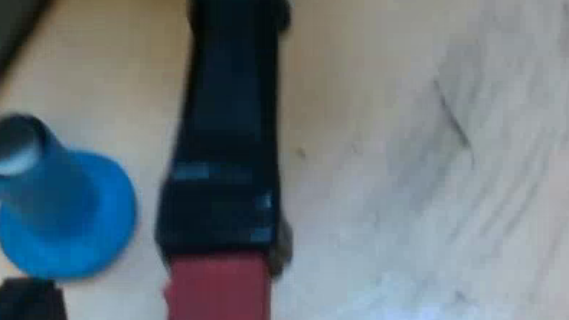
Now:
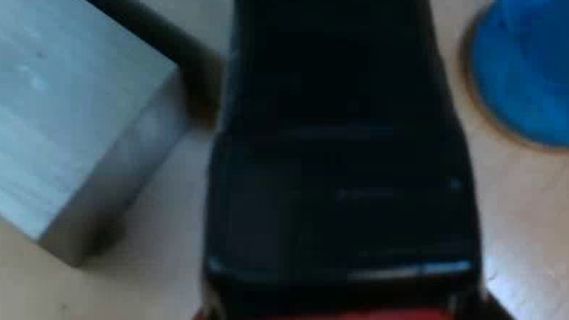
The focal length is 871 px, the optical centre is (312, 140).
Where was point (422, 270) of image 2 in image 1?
moved
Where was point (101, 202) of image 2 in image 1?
out of view
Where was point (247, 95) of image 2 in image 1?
moved
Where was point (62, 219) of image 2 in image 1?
out of view
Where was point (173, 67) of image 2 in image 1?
out of view
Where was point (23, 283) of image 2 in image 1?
out of view
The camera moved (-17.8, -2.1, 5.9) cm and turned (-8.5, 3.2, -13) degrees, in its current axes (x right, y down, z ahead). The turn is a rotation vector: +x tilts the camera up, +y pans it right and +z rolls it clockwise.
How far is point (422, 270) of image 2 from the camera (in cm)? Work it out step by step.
Same point in image 1: it moved, so can't triangulate
Depth ≈ 7.8 cm
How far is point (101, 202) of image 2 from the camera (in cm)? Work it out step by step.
Same point in image 1: out of view, so can't triangulate
Depth ≈ 21.4 cm
